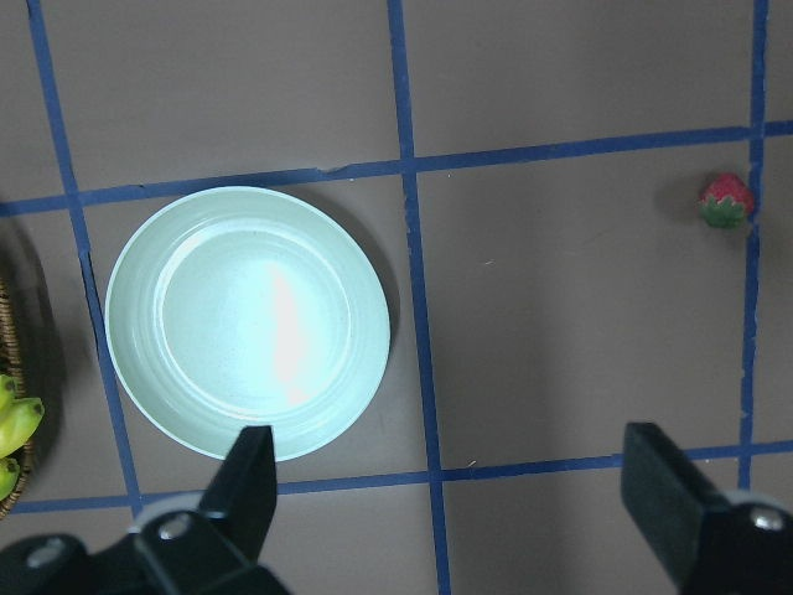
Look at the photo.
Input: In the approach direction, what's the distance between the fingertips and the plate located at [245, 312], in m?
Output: Roughly 0.258 metres.
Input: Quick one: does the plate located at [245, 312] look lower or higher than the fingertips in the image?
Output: Higher.
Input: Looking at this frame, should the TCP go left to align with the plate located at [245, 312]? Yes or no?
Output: Yes.
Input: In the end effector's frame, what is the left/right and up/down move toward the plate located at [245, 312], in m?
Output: Left 0.134 metres, then down 0.028 metres.
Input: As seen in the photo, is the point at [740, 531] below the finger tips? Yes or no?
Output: Yes.
